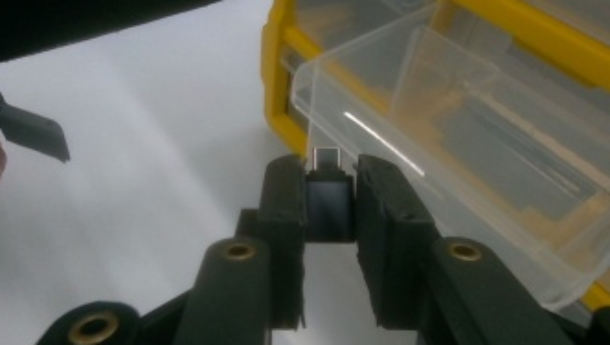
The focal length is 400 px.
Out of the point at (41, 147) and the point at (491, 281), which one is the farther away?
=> The point at (41, 147)
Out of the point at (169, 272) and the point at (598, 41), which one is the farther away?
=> The point at (169, 272)
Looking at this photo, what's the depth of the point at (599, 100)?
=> 0.174 m
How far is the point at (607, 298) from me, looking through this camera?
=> 0.195 m
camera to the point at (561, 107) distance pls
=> 0.183 m
